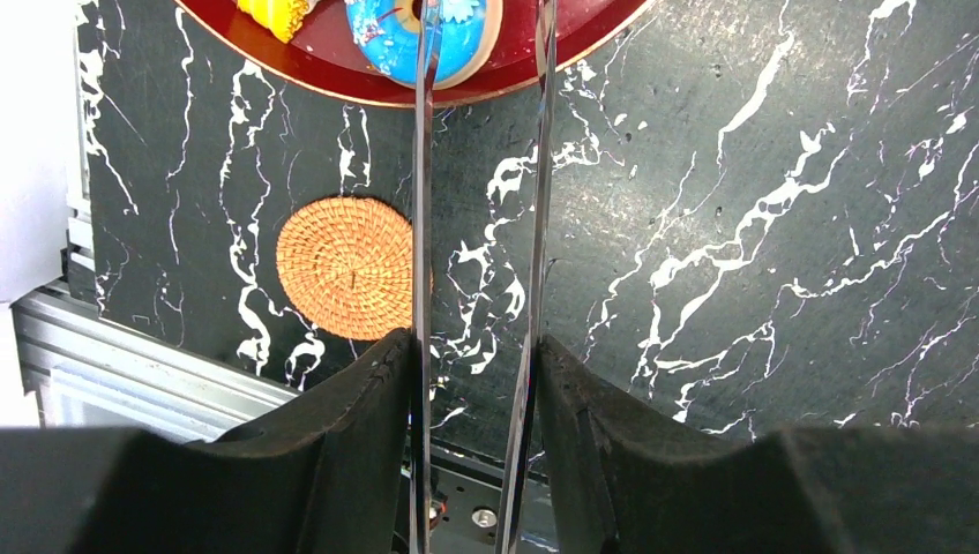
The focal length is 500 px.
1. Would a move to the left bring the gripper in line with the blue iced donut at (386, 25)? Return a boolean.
True
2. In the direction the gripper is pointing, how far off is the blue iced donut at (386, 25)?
140 millimeters.
